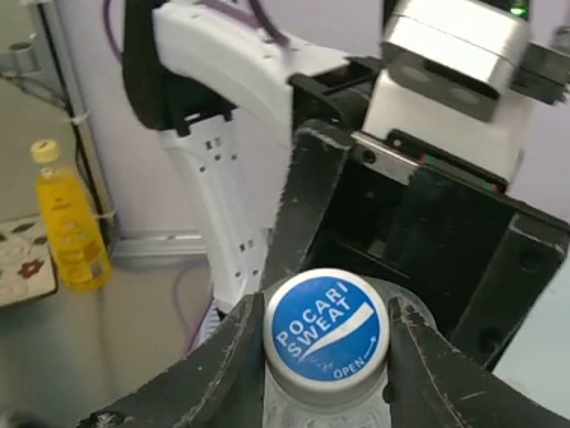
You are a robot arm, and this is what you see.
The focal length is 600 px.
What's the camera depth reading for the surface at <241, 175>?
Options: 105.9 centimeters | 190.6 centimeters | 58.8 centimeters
58.8 centimeters
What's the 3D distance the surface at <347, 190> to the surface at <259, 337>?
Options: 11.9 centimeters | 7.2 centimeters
11.9 centimeters
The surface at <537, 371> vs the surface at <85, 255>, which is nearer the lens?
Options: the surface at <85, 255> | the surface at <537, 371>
the surface at <537, 371>
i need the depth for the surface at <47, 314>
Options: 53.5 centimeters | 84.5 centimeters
84.5 centimeters
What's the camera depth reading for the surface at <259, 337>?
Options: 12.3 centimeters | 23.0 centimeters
12.3 centimeters
